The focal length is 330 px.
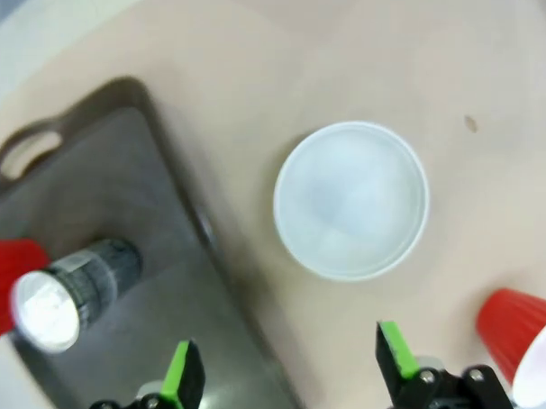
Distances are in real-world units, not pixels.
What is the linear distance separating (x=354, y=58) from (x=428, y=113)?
82mm

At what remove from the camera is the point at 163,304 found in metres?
0.277

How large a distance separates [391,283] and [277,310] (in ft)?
0.350

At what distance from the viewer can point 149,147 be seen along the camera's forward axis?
0.263m

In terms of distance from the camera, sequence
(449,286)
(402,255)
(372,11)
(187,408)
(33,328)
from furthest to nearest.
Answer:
(449,286) > (372,11) > (402,255) > (33,328) > (187,408)

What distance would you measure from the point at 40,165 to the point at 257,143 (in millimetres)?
215

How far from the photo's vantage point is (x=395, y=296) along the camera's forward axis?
0.919ft

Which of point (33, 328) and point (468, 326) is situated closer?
point (33, 328)

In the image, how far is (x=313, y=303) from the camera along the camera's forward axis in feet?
0.918

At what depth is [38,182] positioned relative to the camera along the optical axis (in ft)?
0.865

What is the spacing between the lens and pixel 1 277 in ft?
0.634

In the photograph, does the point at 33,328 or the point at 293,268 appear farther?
the point at 293,268

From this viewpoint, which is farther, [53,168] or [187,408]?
[53,168]

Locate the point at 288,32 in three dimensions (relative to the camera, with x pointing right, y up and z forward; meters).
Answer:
(0.013, 0.147, 0.254)

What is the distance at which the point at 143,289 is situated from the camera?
27.5 centimetres

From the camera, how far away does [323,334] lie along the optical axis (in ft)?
0.929

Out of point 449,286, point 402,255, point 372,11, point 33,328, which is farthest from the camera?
point 449,286

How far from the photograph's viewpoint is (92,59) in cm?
25.5

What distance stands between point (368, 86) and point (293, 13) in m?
0.092

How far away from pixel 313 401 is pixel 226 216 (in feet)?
0.686

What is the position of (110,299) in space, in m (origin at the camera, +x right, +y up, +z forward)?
(-0.118, -0.068, 0.209)

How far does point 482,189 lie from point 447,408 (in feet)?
0.835

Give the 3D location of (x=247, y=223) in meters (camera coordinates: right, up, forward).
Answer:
(-0.021, -0.016, 0.272)
